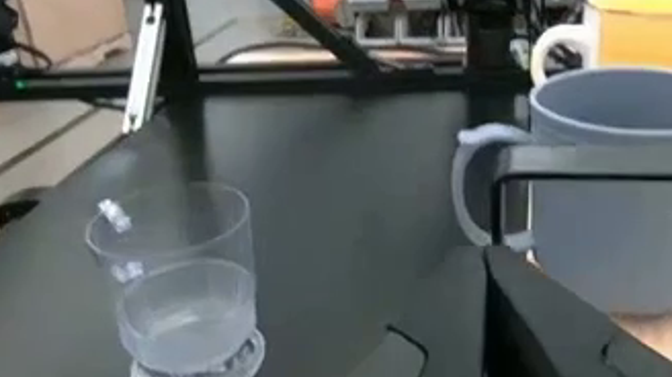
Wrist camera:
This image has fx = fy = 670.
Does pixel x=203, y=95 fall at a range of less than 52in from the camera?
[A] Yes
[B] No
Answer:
A
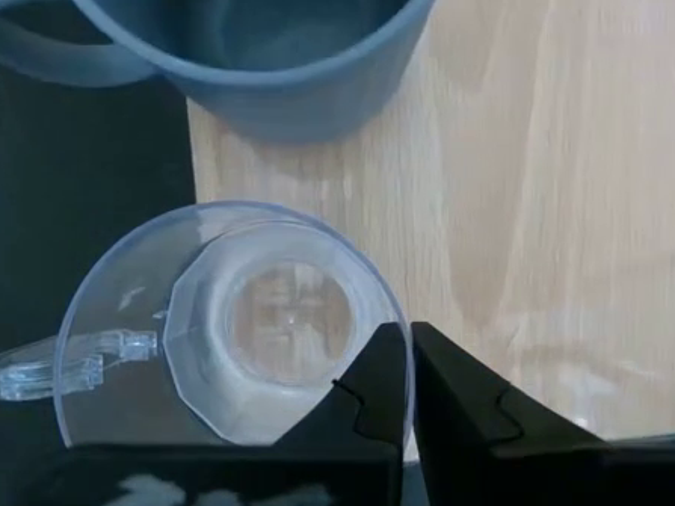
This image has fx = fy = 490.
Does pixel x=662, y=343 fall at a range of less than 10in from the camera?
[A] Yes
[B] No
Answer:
A
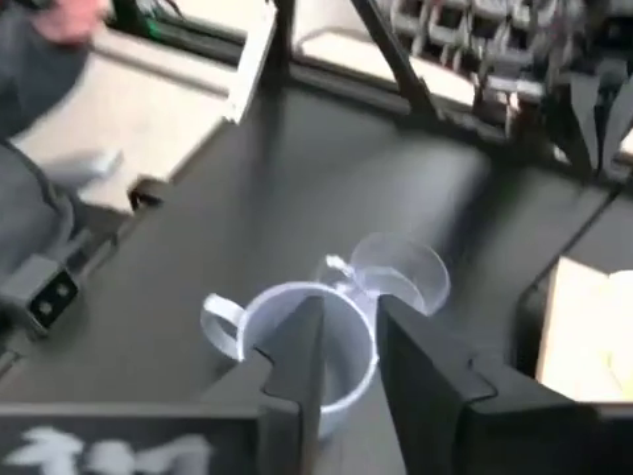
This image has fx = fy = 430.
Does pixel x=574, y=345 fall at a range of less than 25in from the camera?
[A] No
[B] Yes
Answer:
B
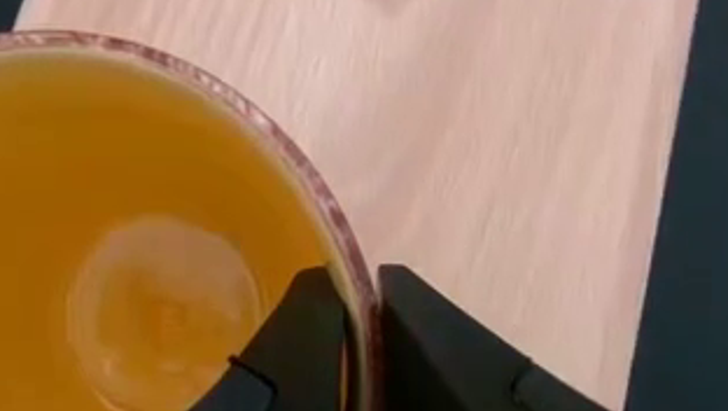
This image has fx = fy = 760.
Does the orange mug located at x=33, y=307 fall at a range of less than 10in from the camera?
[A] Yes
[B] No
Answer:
A
